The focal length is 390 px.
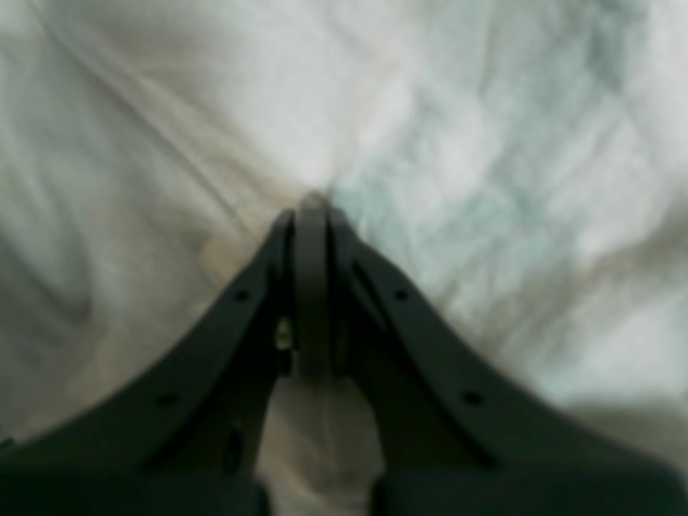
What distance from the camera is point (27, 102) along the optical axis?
13.0 centimetres

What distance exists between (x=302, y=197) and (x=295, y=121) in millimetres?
24

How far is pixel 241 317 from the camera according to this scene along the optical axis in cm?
7.5

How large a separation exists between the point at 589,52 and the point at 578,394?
0.313 feet

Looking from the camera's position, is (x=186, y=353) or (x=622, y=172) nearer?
(x=186, y=353)

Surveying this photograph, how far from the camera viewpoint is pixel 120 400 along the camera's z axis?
5.5 cm

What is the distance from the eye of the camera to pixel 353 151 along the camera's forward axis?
0.412 feet

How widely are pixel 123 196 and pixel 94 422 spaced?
0.095 m

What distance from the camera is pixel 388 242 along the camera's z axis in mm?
126

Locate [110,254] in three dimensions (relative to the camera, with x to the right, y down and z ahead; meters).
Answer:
(-0.078, -0.001, 0.127)

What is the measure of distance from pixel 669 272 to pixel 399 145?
0.082 m

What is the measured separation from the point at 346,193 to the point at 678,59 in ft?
0.304

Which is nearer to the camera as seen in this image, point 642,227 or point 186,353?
point 186,353

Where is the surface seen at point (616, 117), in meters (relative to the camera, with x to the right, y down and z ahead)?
(0.073, -0.038, 0.109)

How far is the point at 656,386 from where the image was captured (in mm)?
114

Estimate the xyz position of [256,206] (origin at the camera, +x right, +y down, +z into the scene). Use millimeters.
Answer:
(-28, -16, 124)

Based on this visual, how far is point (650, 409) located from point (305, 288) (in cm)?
10.4

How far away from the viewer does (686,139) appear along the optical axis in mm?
107

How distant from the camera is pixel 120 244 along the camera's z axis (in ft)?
0.418

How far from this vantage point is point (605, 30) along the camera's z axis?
10.7 cm
